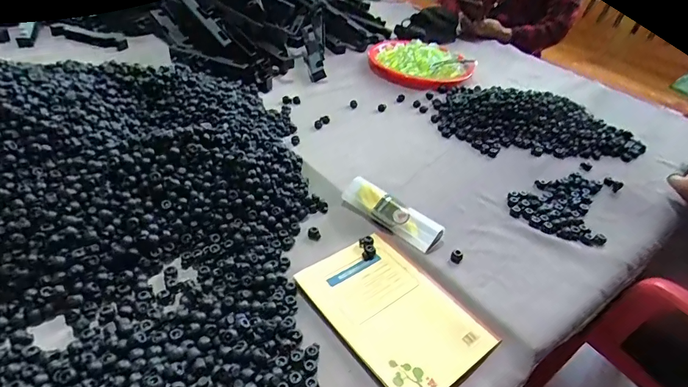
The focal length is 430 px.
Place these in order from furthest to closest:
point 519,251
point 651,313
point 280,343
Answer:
point 651,313 > point 519,251 > point 280,343

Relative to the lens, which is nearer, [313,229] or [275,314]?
[275,314]

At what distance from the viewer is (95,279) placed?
488 millimetres

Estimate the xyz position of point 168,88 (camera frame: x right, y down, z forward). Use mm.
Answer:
(-313, -188, 766)

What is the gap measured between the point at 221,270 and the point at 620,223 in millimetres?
592

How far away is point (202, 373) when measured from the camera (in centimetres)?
40.2

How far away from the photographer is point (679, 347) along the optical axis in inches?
24.12

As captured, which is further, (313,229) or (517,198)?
(517,198)

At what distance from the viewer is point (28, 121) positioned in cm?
56.6

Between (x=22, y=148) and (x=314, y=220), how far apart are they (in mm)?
391

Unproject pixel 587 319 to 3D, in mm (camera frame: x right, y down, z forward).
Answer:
(306, 158, 539)

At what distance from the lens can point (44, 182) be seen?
0.53 m

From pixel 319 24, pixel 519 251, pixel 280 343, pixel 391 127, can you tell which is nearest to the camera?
pixel 280 343

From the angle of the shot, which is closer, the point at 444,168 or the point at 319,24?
the point at 444,168

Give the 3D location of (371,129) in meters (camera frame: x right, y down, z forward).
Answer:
(0.054, -0.124, 0.833)

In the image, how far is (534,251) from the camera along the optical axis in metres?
0.58

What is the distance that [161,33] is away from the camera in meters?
1.08

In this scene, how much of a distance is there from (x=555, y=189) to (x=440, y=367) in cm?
41.2

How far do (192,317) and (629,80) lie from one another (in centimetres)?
183.9

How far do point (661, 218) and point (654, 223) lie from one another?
3.7cm

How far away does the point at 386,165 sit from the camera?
0.75 meters

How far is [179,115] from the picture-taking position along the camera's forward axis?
72.2cm

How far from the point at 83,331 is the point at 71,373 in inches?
2.24
